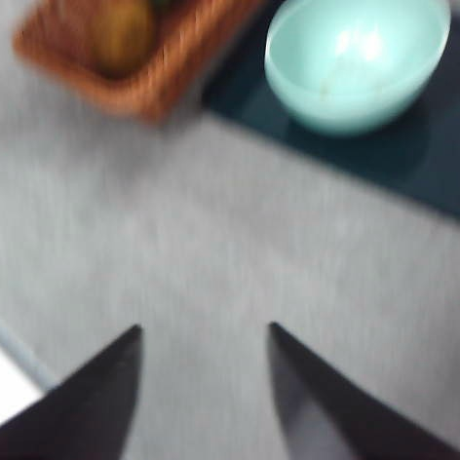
From the camera's view, does the dark tray @ 440,156 sit to the right or to the left of the teal-green bowl @ 347,63?

right

Which direction on screen, down or up, brings the dark tray @ 440,156 to the teal-green bowl @ 347,63?

up

